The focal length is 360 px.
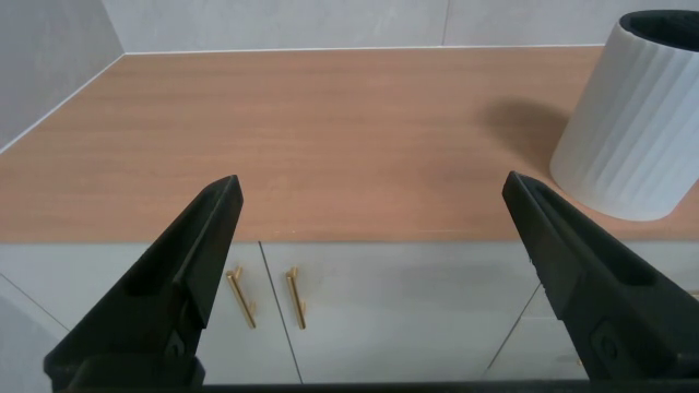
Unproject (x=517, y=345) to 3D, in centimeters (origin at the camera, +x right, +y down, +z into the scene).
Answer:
(33.3, 27.7, 67.5)

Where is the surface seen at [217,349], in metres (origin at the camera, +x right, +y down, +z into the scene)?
(-0.248, 0.286, 0.681)

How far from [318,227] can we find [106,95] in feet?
1.854

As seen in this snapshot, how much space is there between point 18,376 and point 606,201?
91.5 cm

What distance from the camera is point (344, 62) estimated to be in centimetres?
77.5

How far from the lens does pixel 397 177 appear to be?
48.2 cm

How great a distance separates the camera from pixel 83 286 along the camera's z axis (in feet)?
1.617

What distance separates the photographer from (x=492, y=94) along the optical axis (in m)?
0.658

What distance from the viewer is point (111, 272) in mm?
463

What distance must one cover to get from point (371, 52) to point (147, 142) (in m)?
0.521

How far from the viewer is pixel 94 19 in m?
0.756

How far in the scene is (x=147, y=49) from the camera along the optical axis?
33.18 inches

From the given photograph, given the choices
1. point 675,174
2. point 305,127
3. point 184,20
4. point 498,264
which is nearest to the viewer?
point 675,174

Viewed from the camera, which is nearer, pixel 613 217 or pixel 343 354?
pixel 613 217

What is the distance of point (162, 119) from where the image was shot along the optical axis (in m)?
0.611

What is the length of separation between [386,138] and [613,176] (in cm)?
29.7

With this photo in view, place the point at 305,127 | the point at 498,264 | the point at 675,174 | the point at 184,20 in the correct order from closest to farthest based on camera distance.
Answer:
the point at 675,174 < the point at 498,264 < the point at 305,127 < the point at 184,20

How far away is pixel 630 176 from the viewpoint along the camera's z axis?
370 mm

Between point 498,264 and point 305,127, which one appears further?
point 305,127

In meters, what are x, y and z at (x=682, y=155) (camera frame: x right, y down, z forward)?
(0.332, -0.047, 0.339)

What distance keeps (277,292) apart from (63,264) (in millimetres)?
275

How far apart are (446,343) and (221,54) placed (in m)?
0.803

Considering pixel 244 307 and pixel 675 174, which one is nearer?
pixel 675 174
